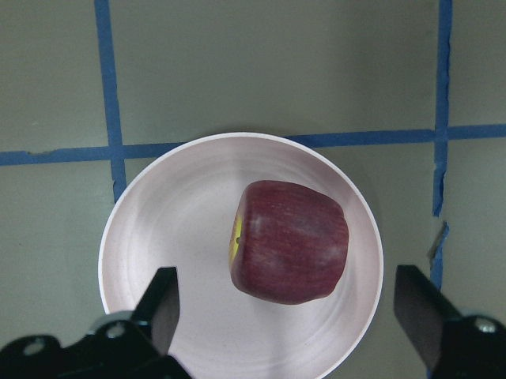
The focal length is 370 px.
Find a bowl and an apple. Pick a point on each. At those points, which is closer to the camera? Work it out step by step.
Bowl: at (171, 219), depth ~ 26.9 cm
Apple: at (288, 240), depth ~ 20.0 cm
Compare the depths: 20.0 < 26.9
Closer: apple
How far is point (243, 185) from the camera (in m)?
0.27
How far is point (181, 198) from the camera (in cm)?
26.7
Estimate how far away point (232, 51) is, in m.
0.26
